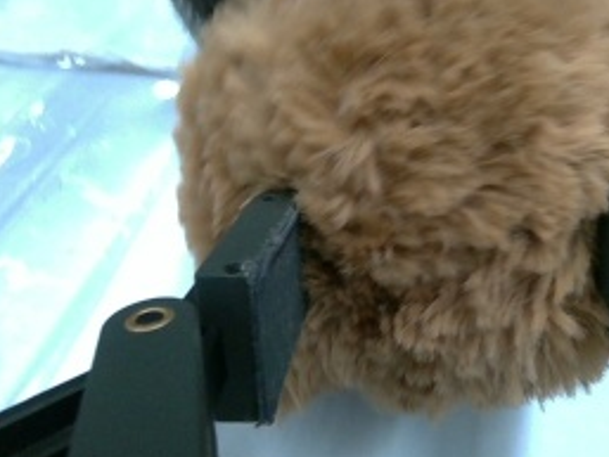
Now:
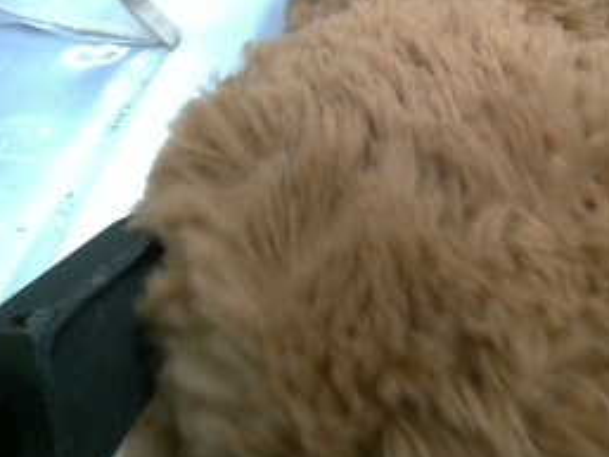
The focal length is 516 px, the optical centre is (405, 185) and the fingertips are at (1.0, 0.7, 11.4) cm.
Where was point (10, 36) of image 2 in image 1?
[110, 77]
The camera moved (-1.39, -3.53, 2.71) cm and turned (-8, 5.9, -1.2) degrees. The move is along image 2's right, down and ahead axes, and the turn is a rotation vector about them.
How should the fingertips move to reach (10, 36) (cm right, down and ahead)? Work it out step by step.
In image 1: (110, 77)
Lens distortion: small
With the camera's turn undone = (110, 77) rotated by (8, -5.9, 1.2) degrees = (23, -19)
Parallax in y = -19 − 36 = -55 px
Pixels from centre = -19 − 185 = -204 px
Depth = (focal length × move down − pixels from centre × move ahead) ÷ parallax = (516 × (-3.53) − (-204) × 2.71) ÷ (-55) = (-1821.48 − (-552.84)) ÷ (-55) = -1268.64 ÷ (-55) = 23.1 cm
Right of the camera ≈ -17.9 cm
Down from the camera ≈ -6.7 cm
From the fingertips = (right, down, depth) − fingertips = (-17.9, -6.7, 23.1) − (1.0, 0.7, 11.4) = (-18.9, -7.4, 11.7) cm
Between the fingers? no
